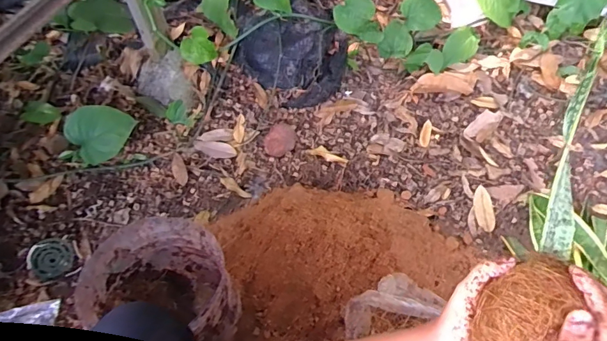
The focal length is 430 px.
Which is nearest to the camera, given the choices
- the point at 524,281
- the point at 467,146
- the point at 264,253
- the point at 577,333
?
the point at 577,333

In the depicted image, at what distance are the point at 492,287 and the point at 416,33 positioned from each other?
3.597 feet

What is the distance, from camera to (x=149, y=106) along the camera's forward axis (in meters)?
1.182

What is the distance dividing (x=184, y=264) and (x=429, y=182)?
620mm

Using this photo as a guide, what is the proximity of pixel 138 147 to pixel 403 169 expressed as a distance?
0.690 m

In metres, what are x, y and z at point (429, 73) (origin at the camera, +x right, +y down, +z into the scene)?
(0.356, -0.274, 1.228)

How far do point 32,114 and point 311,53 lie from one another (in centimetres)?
74.9

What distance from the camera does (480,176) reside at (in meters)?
1.092

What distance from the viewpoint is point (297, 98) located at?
1.202 m

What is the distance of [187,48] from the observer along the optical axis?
106.5cm

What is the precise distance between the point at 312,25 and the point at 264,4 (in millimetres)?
149

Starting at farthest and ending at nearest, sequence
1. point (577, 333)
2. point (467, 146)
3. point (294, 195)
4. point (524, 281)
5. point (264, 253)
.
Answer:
1. point (467, 146)
2. point (294, 195)
3. point (264, 253)
4. point (524, 281)
5. point (577, 333)

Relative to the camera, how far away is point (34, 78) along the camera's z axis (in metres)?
1.286

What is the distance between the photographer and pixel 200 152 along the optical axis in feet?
3.787

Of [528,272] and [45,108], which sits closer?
[528,272]

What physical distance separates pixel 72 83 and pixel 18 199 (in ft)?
1.389

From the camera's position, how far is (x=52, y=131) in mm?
1140

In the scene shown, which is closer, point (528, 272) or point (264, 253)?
point (528, 272)

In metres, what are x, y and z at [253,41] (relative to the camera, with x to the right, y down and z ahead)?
(-0.136, -0.348, 1.173)

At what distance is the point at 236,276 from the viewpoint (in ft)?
3.001

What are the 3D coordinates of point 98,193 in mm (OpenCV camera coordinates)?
(-502, 57, 1060)

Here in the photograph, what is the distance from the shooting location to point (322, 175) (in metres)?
1.136
